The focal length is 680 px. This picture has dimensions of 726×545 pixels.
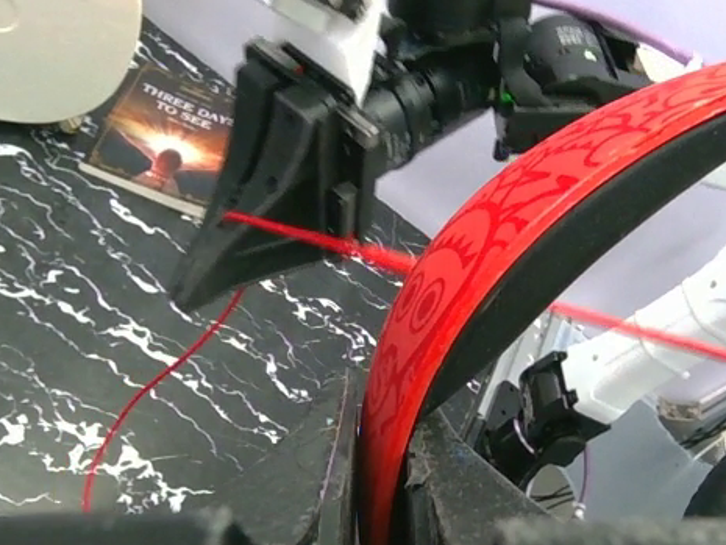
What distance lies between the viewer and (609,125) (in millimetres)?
105

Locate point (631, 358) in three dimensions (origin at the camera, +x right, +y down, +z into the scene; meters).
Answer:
(0.229, 0.073, 0.563)

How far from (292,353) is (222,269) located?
0.342 metres

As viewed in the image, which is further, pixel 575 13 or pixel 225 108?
pixel 225 108

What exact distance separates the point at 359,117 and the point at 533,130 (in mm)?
105

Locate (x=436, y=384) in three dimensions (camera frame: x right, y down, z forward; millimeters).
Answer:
(12, 18, 107)

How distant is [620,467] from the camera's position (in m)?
0.779

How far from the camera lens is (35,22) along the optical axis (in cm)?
58.9

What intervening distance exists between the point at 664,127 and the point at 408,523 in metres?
0.069

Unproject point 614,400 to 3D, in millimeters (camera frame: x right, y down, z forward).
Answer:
(224, 114, 585)

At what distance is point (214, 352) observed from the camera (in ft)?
2.056

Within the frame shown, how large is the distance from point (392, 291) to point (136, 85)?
37.9cm

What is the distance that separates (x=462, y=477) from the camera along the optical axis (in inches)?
3.48

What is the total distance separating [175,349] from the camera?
609mm

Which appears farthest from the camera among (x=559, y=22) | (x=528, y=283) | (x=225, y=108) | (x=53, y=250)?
(x=225, y=108)

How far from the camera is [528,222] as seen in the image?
9.8cm

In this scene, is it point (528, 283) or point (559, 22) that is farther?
point (559, 22)

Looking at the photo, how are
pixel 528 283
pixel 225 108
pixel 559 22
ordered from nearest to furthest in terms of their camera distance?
pixel 528 283
pixel 559 22
pixel 225 108

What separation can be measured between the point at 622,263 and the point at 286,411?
48.4 cm

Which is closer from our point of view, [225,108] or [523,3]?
[523,3]

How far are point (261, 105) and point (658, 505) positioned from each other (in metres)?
0.700

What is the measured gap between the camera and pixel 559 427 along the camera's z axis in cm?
61.4

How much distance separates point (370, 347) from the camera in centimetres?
72.4
